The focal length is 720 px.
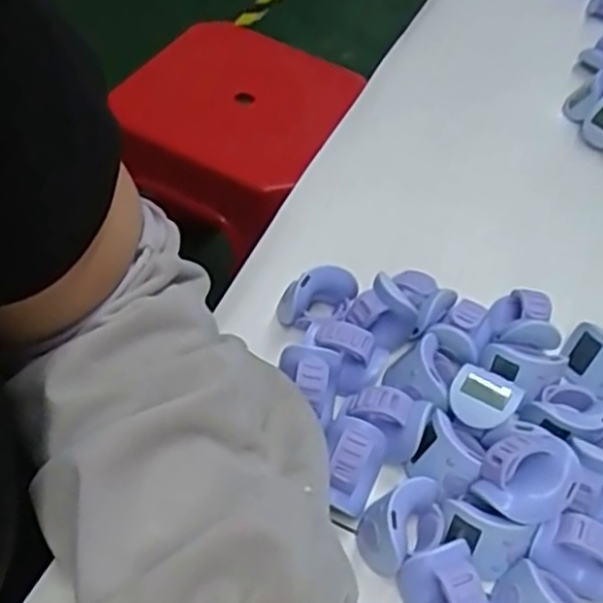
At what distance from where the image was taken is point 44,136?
261 millimetres

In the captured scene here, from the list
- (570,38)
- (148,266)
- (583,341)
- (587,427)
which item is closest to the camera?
(148,266)

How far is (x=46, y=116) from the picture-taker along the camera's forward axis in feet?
0.84

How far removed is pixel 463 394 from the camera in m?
0.34

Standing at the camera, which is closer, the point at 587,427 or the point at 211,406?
the point at 211,406

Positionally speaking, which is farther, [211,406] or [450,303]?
[450,303]

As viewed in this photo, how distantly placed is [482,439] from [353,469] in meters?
0.07

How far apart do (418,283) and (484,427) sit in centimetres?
8.3

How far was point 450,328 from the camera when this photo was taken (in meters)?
0.36

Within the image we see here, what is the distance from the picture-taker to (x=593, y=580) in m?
0.30

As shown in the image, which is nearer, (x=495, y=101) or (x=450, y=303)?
(x=450, y=303)

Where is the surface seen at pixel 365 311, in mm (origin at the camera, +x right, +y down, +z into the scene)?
(31, 5, 359)

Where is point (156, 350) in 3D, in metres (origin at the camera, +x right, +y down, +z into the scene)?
(-0.057, 0.019, 0.276)

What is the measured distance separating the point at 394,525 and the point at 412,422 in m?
0.05

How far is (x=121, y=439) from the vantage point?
0.25m

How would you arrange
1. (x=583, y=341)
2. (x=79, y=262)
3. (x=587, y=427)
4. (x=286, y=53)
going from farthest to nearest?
(x=286, y=53) → (x=583, y=341) → (x=587, y=427) → (x=79, y=262)

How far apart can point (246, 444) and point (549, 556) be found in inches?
5.47

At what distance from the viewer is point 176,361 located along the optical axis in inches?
10.70

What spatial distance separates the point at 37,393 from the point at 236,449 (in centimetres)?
8.4

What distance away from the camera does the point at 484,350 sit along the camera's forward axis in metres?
0.36

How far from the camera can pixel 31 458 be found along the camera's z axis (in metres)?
0.28

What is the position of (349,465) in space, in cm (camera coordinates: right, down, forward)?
(2.0, 7.0, 30.3)

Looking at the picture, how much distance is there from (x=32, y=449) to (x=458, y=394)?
19.0 cm
